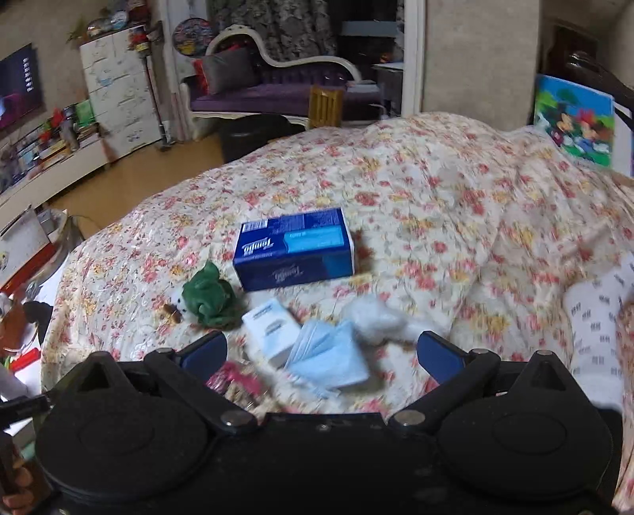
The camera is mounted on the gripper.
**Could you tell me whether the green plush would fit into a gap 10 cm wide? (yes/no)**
Yes

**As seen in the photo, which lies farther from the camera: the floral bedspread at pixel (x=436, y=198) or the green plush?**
floral bedspread

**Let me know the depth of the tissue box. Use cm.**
36.4

